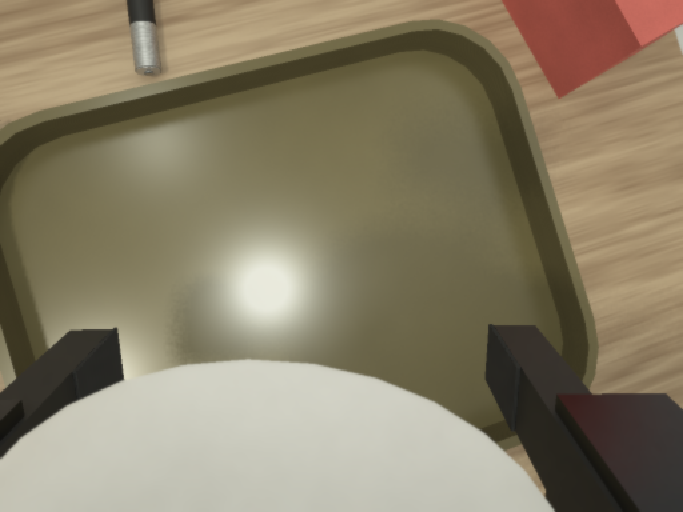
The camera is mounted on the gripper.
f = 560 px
**Question:** What's the distance from my viewpoint to the battery at pixel [144, 38]? Report lengths in centimeters.
**Answer:** roughly 22.4 centimetres

**Question:** What's the distance from my viewpoint to the tray at pixel [298, 219]? Report lengths in centimeters.
**Answer:** roughly 23.6 centimetres

**Question:** What's the distance from my viewpoint to the spot at [278, 320]? Report lengths in centimeters.
**Answer:** roughly 23.2 centimetres

**Question:** What's the distance from my viewpoint to the spot at [602, 250]? Report lengths in centimeters.
**Answer:** roughly 25.8 centimetres

**Question:** What's the distance from my viewpoint to the spot at [83, 270]? Report lengths in centimeters.
**Answer:** roughly 22.2 centimetres

**Question:** What's the distance from my viewpoint to the spot at [232, 86]? Report lengths in centimeters.
**Answer:** roughly 22.6 centimetres

**Question:** Find the distance between the spot at [575, 94] and the camera. Report lengths in centimeters.
**Answer:** roughly 26.1 centimetres

**Question:** Find the depth of the spot at [494, 107]. Report lengths in centimeters.
**Answer:** roughly 25.0 centimetres

